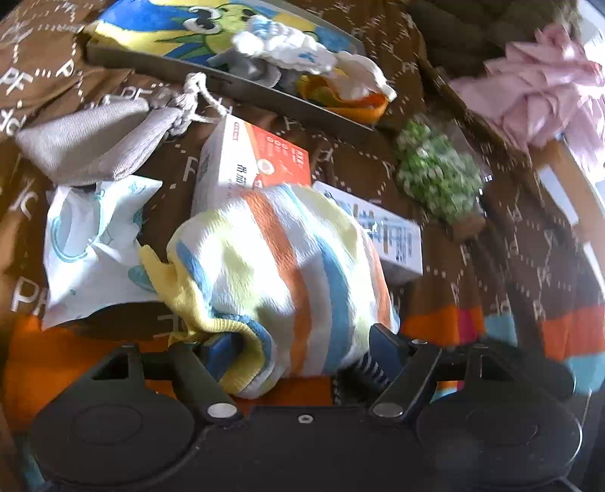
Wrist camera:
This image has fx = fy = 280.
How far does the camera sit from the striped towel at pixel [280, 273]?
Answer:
Maybe 13.1 cm.
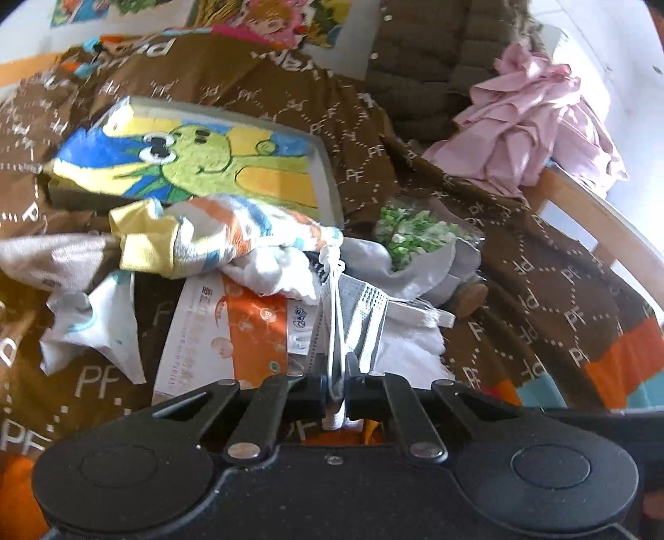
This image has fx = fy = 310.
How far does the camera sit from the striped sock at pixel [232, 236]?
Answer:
Maybe 18.3 cm.
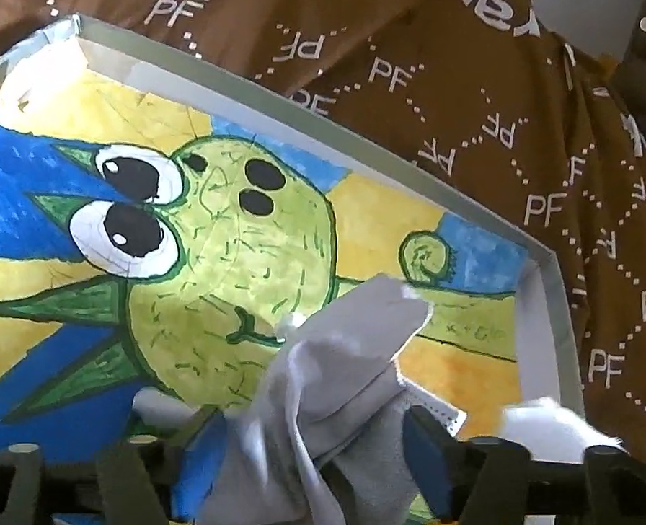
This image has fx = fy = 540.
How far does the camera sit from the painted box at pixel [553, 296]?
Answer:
Maybe 32.3 cm.
